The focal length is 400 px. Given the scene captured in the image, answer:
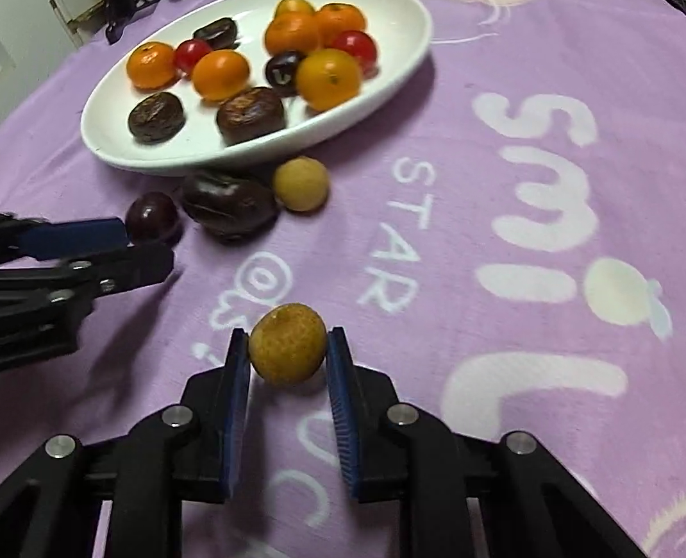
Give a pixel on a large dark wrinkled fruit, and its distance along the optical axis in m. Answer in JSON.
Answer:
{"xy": [231, 204], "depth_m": 0.158}

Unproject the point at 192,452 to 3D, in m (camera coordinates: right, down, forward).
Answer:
(-0.029, 0.035, 0.069)

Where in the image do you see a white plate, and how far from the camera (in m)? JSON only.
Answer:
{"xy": [395, 47], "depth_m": 0.225}

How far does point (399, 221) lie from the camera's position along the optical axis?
16.8 centimetres

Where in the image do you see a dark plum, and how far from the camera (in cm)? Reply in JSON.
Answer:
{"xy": [152, 216], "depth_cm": 16.7}

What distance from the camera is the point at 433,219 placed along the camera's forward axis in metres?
0.166

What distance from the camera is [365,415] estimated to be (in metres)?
0.084

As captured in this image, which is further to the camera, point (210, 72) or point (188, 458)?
point (210, 72)

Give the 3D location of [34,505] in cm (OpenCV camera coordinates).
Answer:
(-5.3, 4.4, 4.6)

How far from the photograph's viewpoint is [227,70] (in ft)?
0.695

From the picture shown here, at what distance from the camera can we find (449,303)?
0.143 metres

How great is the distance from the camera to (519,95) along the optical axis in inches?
7.84

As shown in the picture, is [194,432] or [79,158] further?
[79,158]

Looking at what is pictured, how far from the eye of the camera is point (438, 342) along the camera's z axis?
0.137 meters

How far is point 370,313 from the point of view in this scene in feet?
0.482

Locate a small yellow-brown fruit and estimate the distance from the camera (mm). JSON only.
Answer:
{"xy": [286, 344], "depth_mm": 109}

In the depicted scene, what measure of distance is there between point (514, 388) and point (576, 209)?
0.086 m

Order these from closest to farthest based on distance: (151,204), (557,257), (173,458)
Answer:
(173,458)
(557,257)
(151,204)

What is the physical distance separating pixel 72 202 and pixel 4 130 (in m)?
0.312

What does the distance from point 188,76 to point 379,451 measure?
0.305 m

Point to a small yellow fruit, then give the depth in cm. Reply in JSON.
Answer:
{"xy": [301, 183], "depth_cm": 16.7}

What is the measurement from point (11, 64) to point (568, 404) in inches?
62.51
